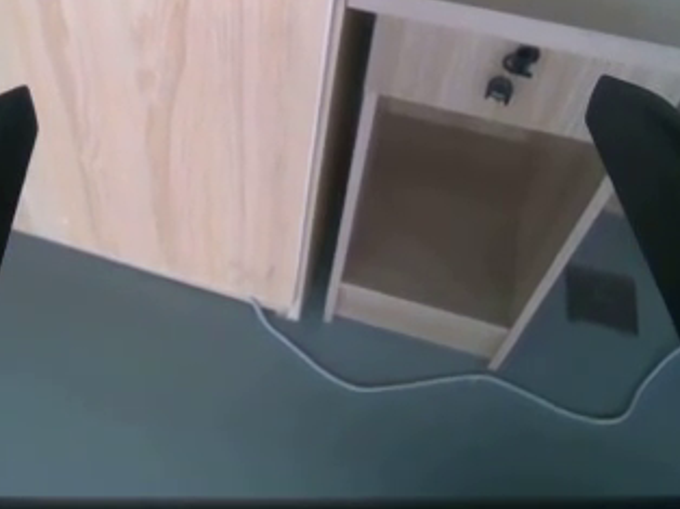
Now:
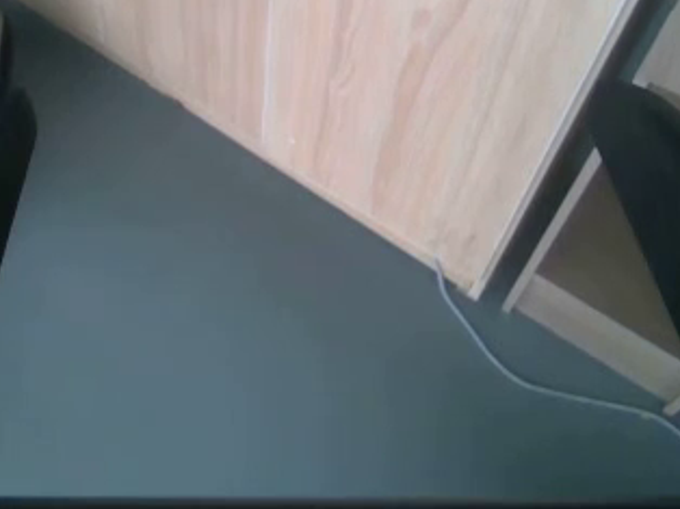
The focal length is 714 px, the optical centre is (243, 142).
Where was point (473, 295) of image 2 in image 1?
[292, 317]
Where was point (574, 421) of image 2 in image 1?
[414, 410]
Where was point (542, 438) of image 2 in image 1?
[389, 440]
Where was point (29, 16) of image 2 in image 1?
out of view
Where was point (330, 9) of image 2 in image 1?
[53, 86]
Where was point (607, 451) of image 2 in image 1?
[449, 429]
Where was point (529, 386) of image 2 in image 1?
[365, 391]
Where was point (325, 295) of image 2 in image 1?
[147, 367]
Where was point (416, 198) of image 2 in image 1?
[207, 245]
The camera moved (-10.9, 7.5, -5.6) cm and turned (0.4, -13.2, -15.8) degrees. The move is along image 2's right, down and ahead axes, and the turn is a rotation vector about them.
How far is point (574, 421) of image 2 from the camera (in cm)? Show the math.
Same point in image 1: (414, 410)
Lens distortion: small
Corrected for the turn = (414, 410) rotated by (-0.4, 13.2, 15.8) degrees = (510, 499)
Parallax in y = 499 − 421 = 78 px
Pixels from centre = 499 − 142 = 357 px
Depth = (focal length × move down − pixels from centre × move ahead) / parallax = (714 × 7.5 − 357 × (-5.6)) / 78 = (5355 − (-1999.2)) / 78 = 7354.2 / 78 = 94.3 cm
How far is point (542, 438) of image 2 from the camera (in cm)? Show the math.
Same point in image 1: (389, 440)
Lens distortion: small
Corrected for the turn = (389, 440) rotated by (-0.4, 13.2, 15.8) degrees = (474, 519)
Parallax in y = 519 − 438 = 81 px
Pixels from centre = 519 − 142 = 377 px
Depth = (focal length × move down − pixels from centre × move ahead) / parallax = (714 × 7.5 − 377 × (-5.6)) / 81 = (5355 − (-2111.2)) / 81 = 7466.2 / 81 = 92.2 cm
